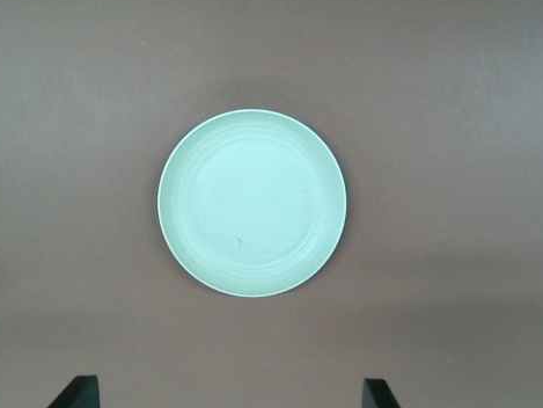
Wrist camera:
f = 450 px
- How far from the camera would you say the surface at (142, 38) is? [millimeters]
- 541 millimeters
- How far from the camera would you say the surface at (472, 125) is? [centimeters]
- 54.8 centimeters
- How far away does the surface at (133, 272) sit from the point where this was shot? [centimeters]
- 56.5 centimeters
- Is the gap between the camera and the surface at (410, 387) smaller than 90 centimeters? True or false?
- true
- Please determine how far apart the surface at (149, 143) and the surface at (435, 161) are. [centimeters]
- 35.1 centimeters
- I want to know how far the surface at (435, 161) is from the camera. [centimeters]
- 55.1 centimeters
